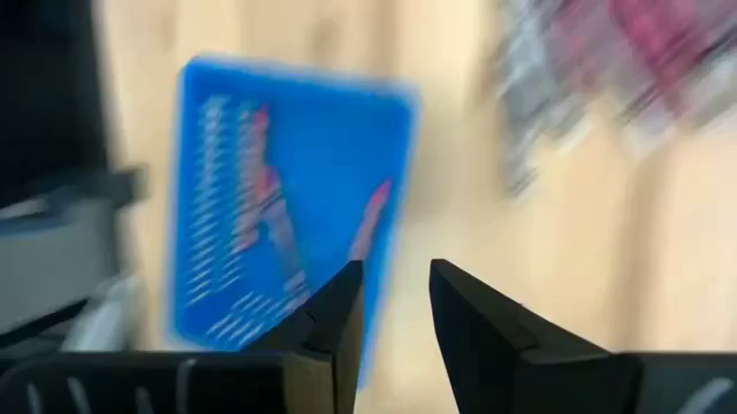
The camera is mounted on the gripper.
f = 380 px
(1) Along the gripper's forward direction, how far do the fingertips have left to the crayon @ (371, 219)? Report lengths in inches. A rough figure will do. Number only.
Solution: 4
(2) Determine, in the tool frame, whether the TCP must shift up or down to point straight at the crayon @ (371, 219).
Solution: down
